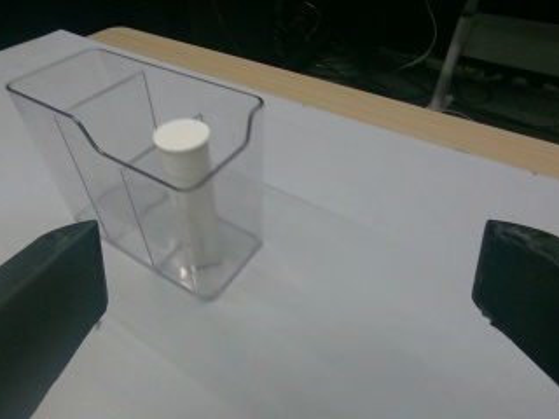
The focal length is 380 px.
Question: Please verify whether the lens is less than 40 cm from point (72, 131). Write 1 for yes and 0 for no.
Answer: 1

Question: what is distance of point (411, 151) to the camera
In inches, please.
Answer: roughly 12.5 in

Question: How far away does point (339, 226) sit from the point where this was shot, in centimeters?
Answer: roughly 25.7 cm

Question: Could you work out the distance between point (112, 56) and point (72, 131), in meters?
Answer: roughly 0.071 m

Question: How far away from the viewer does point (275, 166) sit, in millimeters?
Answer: roughly 301 mm

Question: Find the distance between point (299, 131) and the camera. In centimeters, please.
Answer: roughly 33.7 cm

